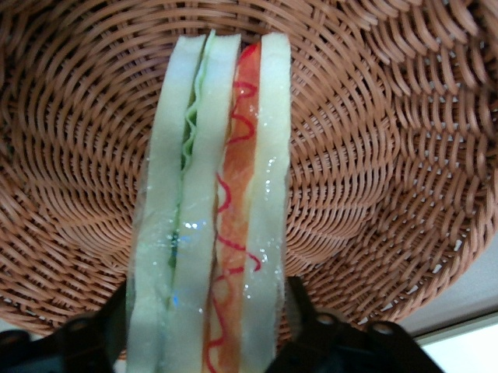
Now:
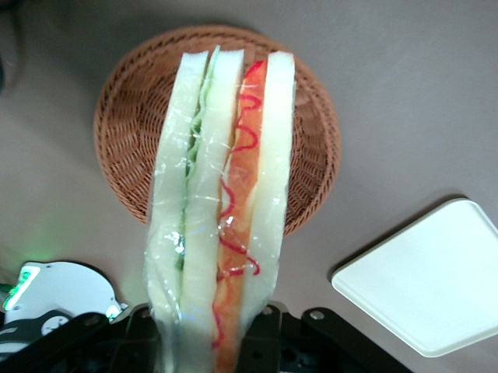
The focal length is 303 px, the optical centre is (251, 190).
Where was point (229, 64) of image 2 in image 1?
moved
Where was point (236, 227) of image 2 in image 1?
moved
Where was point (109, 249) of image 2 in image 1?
out of view
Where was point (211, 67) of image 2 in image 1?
moved
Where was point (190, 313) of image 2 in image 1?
moved
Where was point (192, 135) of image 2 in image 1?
moved
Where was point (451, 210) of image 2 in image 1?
out of view
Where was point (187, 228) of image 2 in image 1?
moved
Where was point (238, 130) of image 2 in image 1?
moved
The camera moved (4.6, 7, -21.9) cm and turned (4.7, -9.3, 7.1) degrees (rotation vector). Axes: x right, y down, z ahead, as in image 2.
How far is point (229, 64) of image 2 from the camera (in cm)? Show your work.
Match in image 1: it moved, so can't triangulate
Estimated depth ≈ 12.1 cm
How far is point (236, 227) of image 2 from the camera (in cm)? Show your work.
Match in image 1: it moved, so can't triangulate
Estimated depth ≈ 10.6 cm
